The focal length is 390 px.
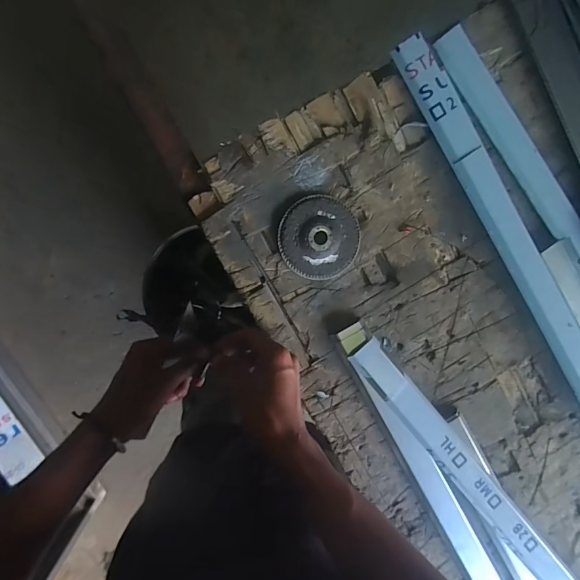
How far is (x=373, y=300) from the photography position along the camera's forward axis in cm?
47.7

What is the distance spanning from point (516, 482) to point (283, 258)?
0.425m

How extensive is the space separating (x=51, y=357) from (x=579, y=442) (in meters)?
1.340

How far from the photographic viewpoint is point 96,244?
1.220m

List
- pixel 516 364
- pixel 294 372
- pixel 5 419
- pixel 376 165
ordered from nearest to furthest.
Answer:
pixel 294 372
pixel 376 165
pixel 516 364
pixel 5 419

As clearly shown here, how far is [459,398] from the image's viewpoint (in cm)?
49.7

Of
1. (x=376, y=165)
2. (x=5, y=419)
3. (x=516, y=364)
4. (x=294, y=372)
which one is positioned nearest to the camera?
(x=294, y=372)

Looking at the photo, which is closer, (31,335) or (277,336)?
(277,336)

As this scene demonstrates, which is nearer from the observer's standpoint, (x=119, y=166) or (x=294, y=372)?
(x=294, y=372)

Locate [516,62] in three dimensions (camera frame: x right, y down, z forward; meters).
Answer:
(0.265, -0.266, 0.459)

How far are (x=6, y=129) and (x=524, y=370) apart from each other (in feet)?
4.725

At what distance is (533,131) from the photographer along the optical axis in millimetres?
477

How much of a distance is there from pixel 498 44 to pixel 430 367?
0.386 meters

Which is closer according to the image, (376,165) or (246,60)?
(376,165)

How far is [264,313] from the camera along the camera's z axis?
460 millimetres

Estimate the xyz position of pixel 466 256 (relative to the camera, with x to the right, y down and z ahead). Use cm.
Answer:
(21.7, -4.1, 48.4)

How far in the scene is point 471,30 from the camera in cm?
44.8

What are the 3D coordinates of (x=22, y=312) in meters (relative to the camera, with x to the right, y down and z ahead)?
(-0.820, 0.069, 1.206)

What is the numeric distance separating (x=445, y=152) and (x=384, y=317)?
0.202m

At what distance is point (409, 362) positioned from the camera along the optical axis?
19.26 inches

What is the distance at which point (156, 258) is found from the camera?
2.809ft

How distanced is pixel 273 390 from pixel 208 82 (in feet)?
3.759

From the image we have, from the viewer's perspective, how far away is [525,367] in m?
0.505
